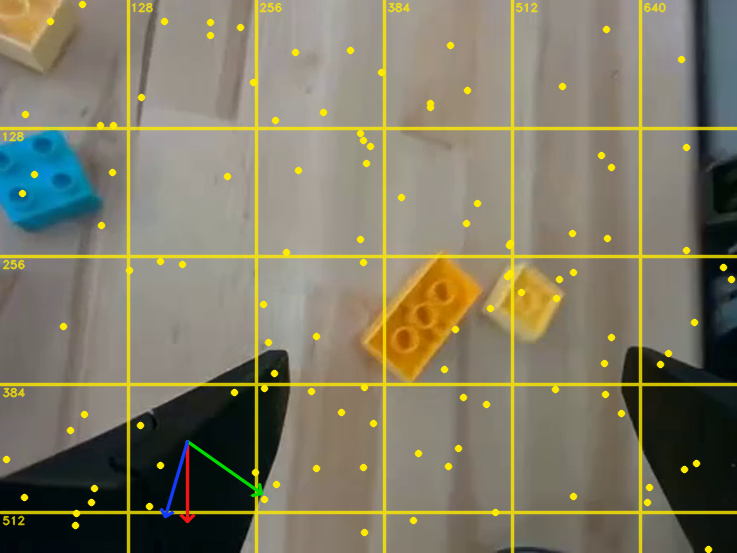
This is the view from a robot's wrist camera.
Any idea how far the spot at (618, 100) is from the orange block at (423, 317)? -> Roughly 0.220 metres.
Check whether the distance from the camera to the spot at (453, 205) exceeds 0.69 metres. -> No.
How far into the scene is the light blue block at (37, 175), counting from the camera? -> Roughly 0.218 metres.
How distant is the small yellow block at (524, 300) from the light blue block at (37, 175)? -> Roughly 0.238 metres.
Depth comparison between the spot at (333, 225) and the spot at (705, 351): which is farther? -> The spot at (705, 351).
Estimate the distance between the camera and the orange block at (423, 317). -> Roughly 0.257 metres.
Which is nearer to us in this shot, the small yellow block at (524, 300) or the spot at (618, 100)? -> The small yellow block at (524, 300).
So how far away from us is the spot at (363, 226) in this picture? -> Roughly 0.273 metres.
